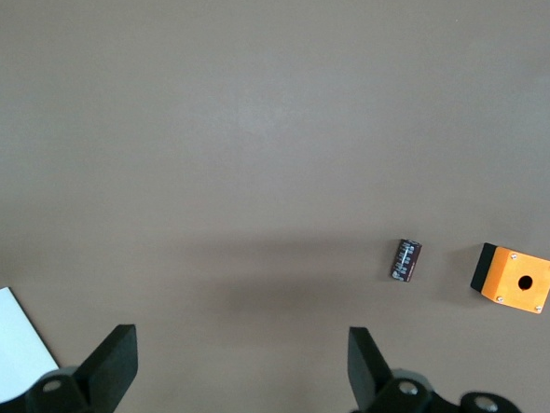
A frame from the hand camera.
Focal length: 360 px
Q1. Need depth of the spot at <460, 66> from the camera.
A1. ~21.4 in.

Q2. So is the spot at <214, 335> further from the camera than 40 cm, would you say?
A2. Yes.

